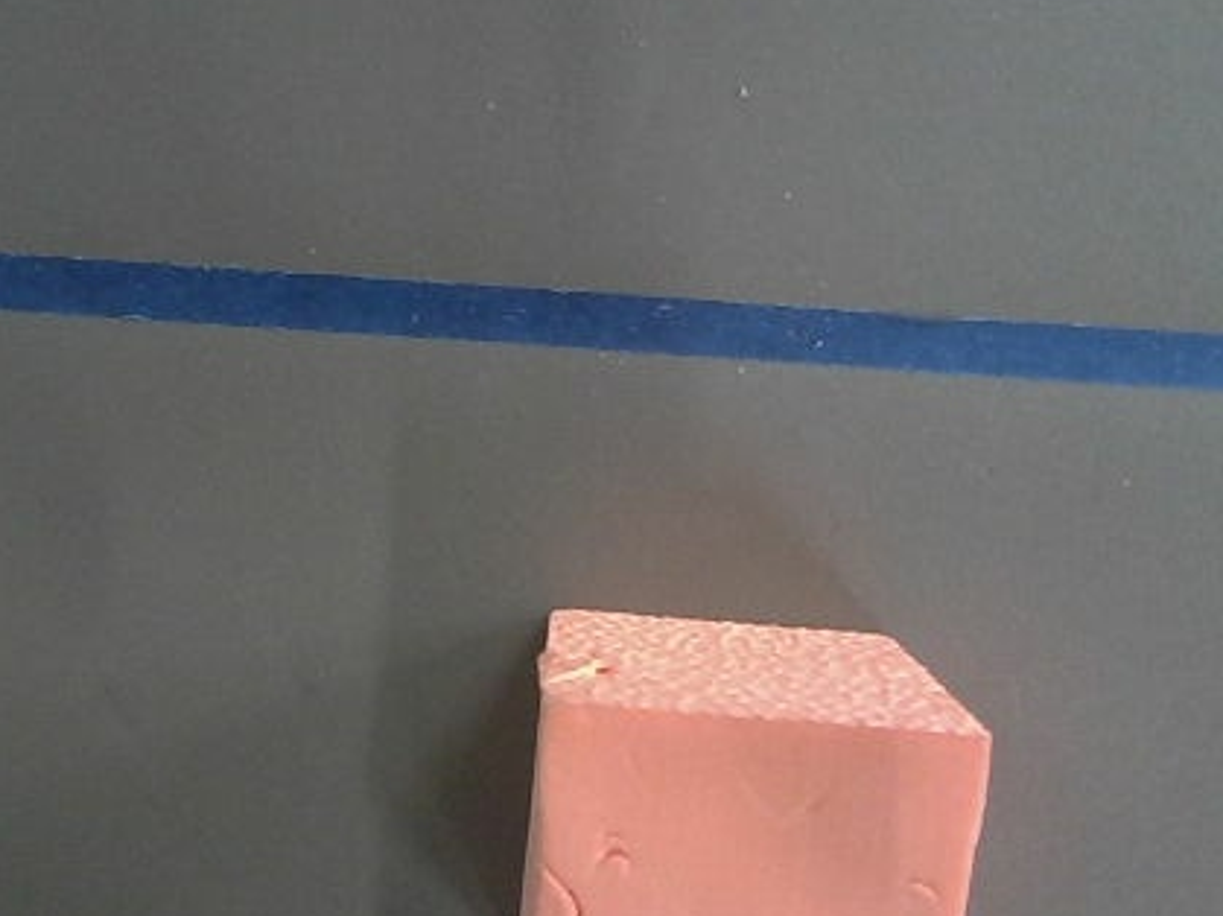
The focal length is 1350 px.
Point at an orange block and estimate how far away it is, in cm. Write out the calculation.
Pixel: (763, 794)
Edge pixels: (532, 840), (969, 874)
Size in pixels = √((969 - 532)² + (874 - 840)²) = 438 px
Real size ≈ 5.6 cm
Depth = focal length × real size / size in pixels = 1350 × 5.6 / 438 = 17.3 cm
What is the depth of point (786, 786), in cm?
17.5
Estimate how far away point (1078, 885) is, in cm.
23.8
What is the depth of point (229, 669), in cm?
23.7
